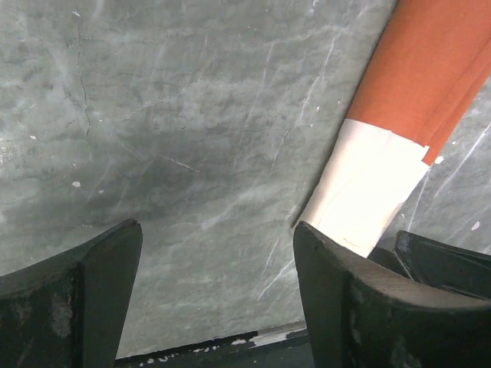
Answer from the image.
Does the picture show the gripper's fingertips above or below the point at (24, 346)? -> above
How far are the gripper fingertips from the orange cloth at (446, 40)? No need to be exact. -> roughly 15 cm
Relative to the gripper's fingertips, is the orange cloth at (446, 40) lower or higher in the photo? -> higher
